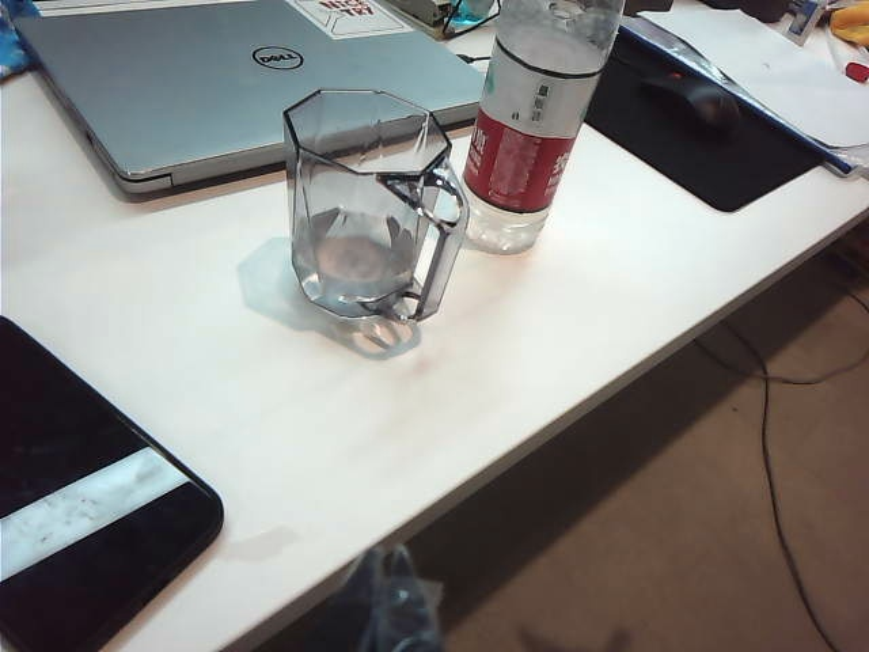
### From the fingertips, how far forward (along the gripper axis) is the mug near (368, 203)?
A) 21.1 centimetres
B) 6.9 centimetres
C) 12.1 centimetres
A) 21.1 centimetres

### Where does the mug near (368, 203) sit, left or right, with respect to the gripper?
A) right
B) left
B) left

